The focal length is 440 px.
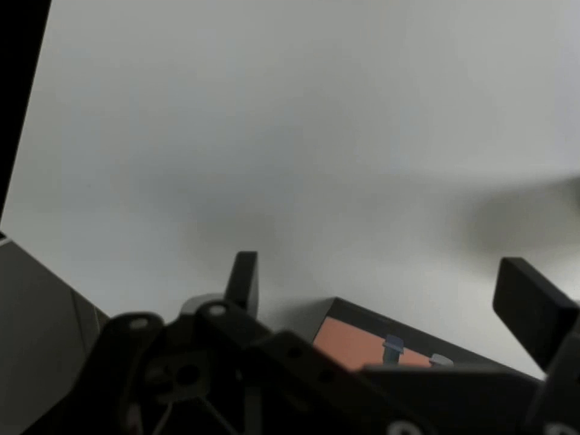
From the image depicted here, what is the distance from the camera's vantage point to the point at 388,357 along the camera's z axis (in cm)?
39.3

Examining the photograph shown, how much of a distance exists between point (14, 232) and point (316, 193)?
451 mm

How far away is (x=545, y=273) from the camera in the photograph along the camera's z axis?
14.90 inches

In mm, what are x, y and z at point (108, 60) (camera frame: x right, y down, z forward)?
(-187, -162, 461)

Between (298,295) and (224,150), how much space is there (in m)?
0.174

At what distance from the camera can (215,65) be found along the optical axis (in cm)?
42.0

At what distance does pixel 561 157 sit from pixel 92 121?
0.462 metres

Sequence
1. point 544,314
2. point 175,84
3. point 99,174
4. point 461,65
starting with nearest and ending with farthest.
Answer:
1. point 544,314
2. point 461,65
3. point 175,84
4. point 99,174

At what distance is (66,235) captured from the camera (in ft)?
1.912

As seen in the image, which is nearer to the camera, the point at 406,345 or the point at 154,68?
the point at 406,345

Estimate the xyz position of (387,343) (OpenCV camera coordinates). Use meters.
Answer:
(0.091, 0.117, 0.410)

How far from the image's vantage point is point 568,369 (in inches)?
3.40

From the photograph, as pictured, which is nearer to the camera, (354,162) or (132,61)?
(354,162)

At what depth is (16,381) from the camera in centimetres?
149.8

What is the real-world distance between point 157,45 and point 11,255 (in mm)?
1210

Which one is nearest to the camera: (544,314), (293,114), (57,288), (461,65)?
(544,314)

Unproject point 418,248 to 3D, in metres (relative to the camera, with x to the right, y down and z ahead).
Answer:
(0.120, 0.029, 0.412)

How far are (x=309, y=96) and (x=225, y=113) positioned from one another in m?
0.089

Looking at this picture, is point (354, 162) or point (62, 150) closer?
point (354, 162)

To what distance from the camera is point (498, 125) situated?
35.1 cm

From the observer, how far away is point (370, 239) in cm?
42.7

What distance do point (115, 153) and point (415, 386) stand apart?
48.1cm

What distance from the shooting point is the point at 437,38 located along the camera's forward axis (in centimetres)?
34.5
